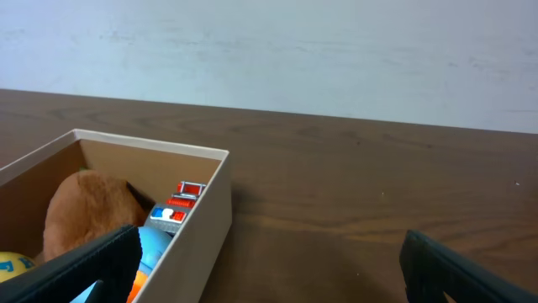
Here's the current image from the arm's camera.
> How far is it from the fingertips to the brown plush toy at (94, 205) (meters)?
0.20 meters.
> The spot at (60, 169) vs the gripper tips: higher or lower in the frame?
Higher.
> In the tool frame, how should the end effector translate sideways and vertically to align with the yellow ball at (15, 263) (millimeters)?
Left: 190 millimeters, down: 92 millimeters.
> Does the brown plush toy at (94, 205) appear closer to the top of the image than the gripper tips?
Yes.
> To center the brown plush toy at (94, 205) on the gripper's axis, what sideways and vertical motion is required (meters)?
Left: 0.15 meters, down: 0.07 meters.
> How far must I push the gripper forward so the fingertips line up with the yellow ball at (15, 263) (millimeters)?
78 millimeters.
